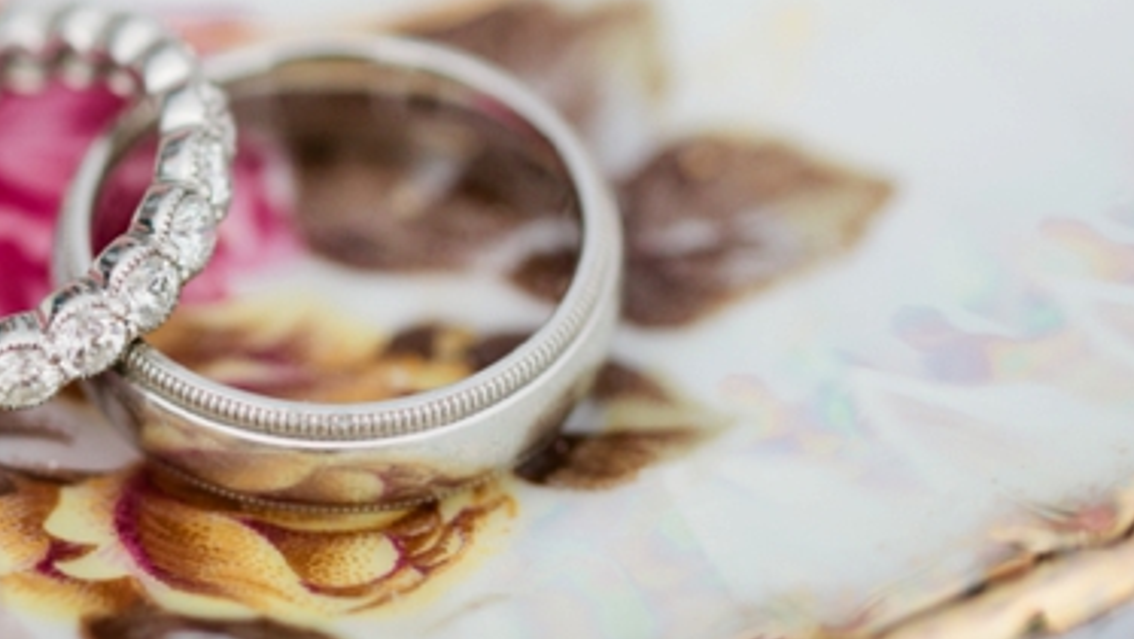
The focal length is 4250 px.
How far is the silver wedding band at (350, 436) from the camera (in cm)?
15.7
